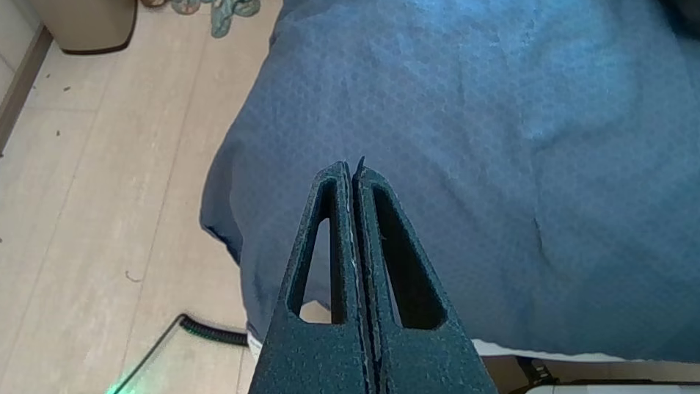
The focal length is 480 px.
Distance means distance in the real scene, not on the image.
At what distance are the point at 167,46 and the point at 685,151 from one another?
1.171 meters

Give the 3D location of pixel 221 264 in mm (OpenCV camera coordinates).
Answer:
(-268, 140, 970)

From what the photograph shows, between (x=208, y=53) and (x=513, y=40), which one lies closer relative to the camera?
(x=513, y=40)

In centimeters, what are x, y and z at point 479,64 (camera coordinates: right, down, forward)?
(9.5, -9.8, 36.2)

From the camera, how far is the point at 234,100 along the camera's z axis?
3.804ft

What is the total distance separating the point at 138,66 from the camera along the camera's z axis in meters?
1.179

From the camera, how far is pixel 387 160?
1.129 ft

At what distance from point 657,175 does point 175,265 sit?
0.855 metres

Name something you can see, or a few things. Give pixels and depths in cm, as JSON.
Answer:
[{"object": "bed", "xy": [424, 115], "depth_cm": 35.0}]

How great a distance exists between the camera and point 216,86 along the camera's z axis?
1.170 meters

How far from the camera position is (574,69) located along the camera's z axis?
0.367 m

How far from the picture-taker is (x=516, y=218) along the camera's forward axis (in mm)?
354

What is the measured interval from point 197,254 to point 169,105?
404 millimetres

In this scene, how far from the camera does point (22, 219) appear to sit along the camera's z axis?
0.982m

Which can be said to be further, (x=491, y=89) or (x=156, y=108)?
(x=156, y=108)

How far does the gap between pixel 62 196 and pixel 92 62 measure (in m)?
0.376

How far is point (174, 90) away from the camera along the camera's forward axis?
1.158m
